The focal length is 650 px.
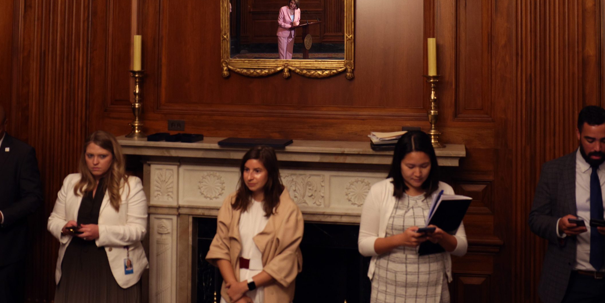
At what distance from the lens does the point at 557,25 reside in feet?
14.3

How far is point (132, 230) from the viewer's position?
392cm

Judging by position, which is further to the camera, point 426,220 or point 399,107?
point 399,107

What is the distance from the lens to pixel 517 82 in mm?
4419

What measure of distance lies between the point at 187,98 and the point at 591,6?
2.90 meters

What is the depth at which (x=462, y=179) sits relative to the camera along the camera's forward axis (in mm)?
4504

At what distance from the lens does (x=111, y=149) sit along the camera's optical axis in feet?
13.0

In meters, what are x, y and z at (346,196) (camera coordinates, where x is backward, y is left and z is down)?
(-4.39, -0.30, 0.30)

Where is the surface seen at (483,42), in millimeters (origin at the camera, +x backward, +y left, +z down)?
(-4494, -1243, -749)

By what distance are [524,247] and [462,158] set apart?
0.73 metres

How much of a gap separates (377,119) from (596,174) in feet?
5.36

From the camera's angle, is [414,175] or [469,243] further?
[469,243]

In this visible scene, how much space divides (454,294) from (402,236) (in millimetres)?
1541

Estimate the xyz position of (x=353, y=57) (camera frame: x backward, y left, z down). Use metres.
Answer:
(-4.66, -0.36, -0.67)

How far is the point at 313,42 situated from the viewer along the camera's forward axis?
4.71 m

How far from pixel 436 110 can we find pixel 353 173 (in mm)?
696

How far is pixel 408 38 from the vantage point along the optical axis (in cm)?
461

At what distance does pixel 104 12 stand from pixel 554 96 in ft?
10.9

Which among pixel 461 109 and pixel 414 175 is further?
pixel 461 109

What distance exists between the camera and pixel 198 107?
16.1 ft

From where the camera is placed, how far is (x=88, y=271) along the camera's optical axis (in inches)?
155
